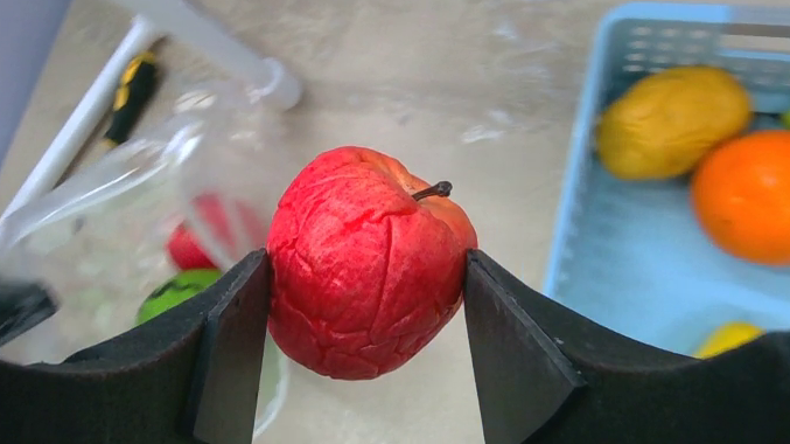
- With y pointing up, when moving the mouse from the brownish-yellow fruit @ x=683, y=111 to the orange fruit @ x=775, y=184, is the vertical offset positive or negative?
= negative
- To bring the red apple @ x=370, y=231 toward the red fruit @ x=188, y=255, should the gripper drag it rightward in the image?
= no
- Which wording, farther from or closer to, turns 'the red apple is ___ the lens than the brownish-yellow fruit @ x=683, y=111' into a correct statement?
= closer to
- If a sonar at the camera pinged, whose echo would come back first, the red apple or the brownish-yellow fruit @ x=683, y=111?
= the red apple
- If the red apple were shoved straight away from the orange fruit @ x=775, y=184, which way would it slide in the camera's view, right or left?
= left
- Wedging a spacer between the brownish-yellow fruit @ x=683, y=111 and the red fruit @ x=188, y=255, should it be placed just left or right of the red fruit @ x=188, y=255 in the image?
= right
